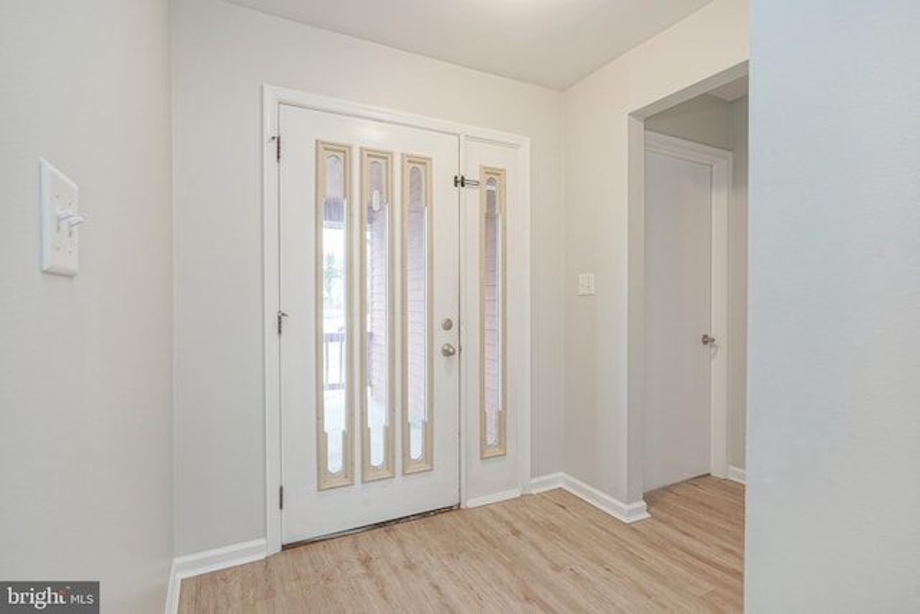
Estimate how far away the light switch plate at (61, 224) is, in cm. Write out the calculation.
Edge pixels: (51, 163), (53, 274)
Actual size: about 15.4 cm
Apparent size = sqrt((53 - 51)^2 + (274 - 163)^2) = 111 px
Focal length: about 430 px
Depth = focal length * actual size / apparent size = 430 * 15.4 / 111 = 59.7 cm
